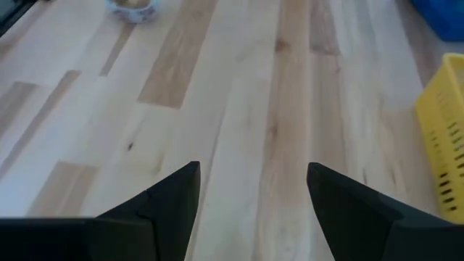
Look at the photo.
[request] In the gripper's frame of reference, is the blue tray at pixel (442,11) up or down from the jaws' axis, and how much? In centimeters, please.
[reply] 9.4 centimeters up
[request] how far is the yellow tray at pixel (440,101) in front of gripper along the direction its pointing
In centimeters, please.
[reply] 11.6 centimeters
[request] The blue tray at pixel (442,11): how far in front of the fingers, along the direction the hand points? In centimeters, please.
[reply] 24.7 centimeters
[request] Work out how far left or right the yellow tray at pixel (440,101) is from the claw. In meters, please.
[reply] 0.182 meters right
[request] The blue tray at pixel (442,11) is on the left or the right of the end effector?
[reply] right
